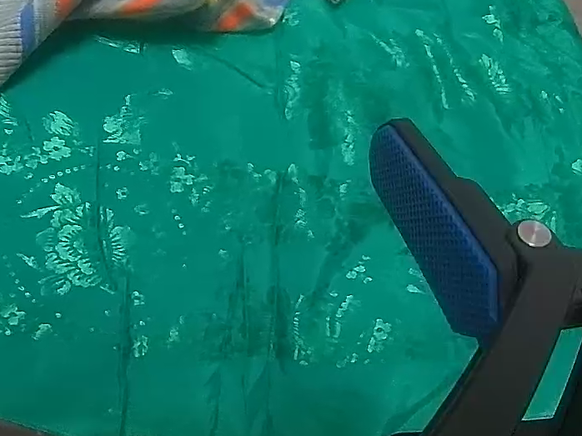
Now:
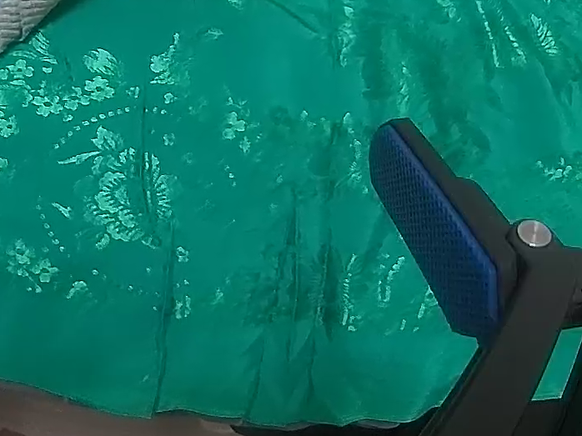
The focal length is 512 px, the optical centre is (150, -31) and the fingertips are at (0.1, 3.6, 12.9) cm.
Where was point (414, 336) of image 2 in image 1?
[367, 368]
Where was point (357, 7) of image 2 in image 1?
[303, 61]
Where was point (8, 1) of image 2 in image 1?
out of view
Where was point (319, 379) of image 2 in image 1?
[277, 410]
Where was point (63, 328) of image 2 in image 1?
[33, 366]
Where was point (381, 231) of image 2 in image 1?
[328, 271]
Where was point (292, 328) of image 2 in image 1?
[246, 363]
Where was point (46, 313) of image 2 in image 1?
[16, 352]
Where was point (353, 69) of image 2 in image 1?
[299, 121]
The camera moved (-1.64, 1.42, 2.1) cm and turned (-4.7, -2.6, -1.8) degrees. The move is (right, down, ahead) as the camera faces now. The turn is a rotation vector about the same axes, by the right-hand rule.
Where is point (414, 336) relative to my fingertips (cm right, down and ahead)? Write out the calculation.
Same point in image 1: (367, 368)
Lens distortion: too large to triangulate
Depth by eye ≈ 18.6 cm
Right of the camera ≈ 13.6 cm
Down from the camera ≈ 18.9 cm
Offset = (right, down, depth) - fingertips = (13.6, 18.9, 18.6) - (0.1, 3.6, 12.9) = (13.5, 15.3, 5.7) cm
Between the fingers? no
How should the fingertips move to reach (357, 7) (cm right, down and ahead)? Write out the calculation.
Same point in image 1: (303, 61)
Lens distortion: too large to triangulate
Depth by eye ≈ 31.8 cm
Right of the camera ≈ 13.7 cm
Down from the camera ≈ 2.5 cm
Offset = (right, down, depth) - fingertips = (13.7, 2.5, 31.8) - (0.1, 3.6, 12.9) = (13.6, -1.1, 18.9) cm
Between the fingers? no
